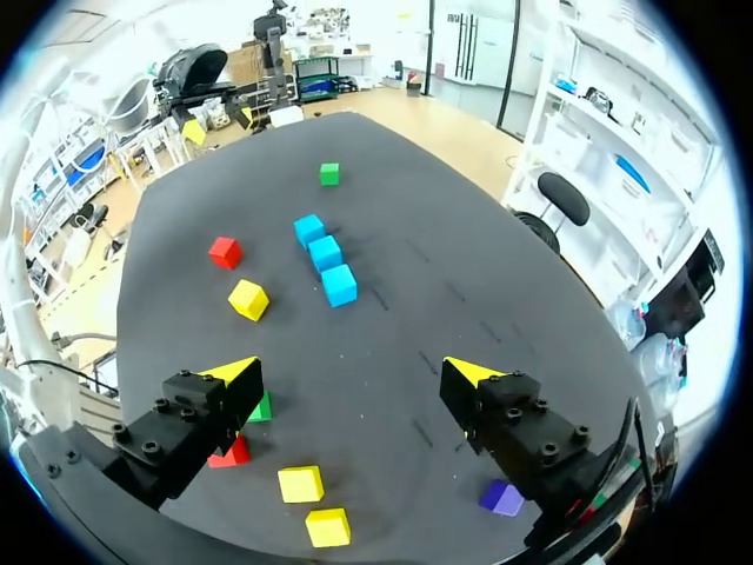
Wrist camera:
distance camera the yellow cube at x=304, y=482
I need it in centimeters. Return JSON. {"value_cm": 14.0}
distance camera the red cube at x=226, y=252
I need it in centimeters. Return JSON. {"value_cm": 28.5}
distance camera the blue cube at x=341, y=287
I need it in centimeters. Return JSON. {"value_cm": 25.2}
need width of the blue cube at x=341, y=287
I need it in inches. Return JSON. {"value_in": 1.3}
